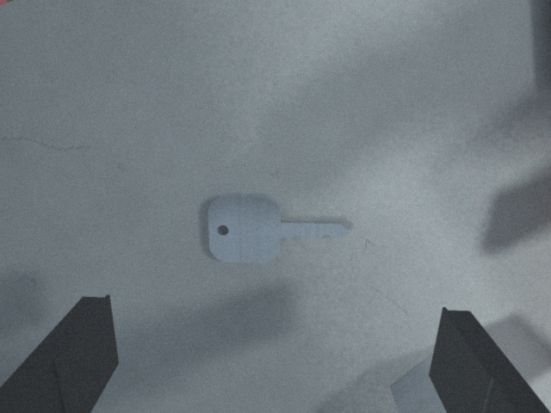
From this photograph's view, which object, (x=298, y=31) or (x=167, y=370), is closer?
(x=298, y=31)

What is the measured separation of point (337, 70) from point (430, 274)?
3.24 inches

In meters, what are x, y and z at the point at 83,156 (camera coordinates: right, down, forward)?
(-0.066, -0.017, 0.129)

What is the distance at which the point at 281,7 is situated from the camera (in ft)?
0.37

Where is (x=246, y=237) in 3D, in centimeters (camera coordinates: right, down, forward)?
(-1.0, 1.1, 13.4)

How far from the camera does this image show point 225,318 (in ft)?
0.49

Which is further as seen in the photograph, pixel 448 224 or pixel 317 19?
pixel 448 224

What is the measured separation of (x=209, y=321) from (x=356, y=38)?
11.6cm

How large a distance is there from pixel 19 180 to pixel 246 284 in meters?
0.09

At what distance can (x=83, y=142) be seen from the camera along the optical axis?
0.13 m

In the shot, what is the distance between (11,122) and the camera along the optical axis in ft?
0.41

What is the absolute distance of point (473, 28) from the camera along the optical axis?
11.3 centimetres

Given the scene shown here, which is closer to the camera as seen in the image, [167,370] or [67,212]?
[67,212]

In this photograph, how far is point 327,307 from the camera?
0.486 ft

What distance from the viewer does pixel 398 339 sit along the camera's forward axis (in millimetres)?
152

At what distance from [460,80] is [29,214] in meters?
0.15

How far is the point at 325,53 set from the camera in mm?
117
